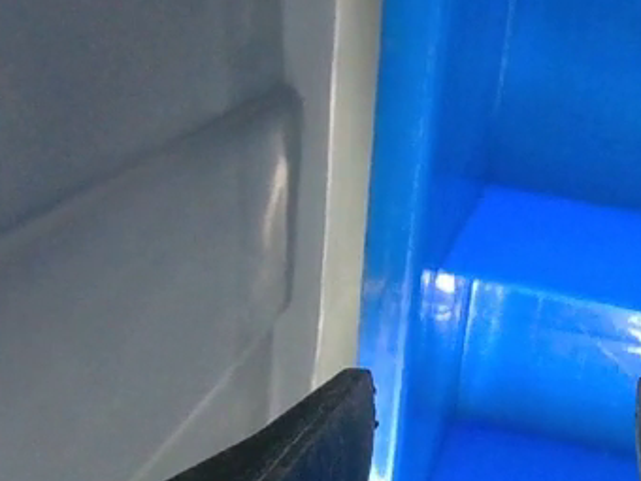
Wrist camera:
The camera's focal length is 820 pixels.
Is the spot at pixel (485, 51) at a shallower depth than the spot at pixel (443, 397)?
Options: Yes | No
Yes
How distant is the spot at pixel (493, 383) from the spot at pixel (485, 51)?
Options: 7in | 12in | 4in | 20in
4in
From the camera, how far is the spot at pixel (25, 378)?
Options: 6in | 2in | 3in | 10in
6in
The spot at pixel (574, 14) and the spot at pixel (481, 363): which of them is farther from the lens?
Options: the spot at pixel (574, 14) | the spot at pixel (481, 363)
the spot at pixel (481, 363)
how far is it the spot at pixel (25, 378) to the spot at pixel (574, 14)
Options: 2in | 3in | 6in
6in
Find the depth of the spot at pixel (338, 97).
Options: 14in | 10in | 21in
10in
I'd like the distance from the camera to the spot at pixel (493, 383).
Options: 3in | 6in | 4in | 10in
10in
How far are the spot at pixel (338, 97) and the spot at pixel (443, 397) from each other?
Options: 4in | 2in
4in
